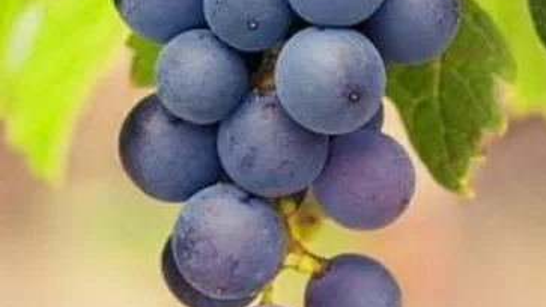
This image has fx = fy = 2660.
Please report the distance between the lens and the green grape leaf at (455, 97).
397 mm
